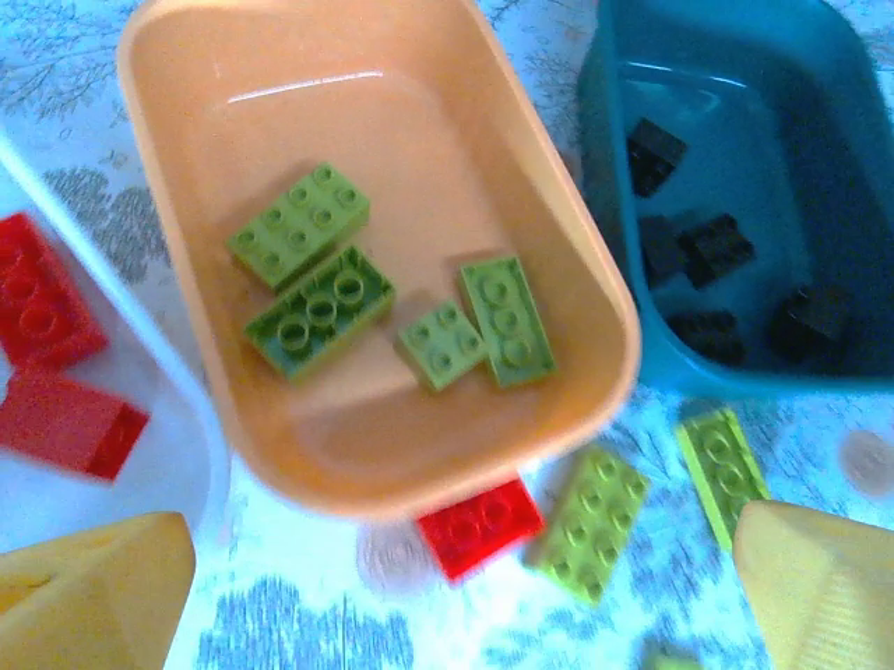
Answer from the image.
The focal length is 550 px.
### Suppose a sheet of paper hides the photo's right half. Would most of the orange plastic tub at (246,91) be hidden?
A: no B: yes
A: no

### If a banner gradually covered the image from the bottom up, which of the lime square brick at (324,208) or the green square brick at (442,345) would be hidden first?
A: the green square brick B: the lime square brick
A: the green square brick

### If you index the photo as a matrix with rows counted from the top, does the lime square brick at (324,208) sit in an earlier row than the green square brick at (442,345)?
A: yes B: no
A: yes

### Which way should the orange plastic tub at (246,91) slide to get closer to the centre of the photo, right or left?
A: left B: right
B: right

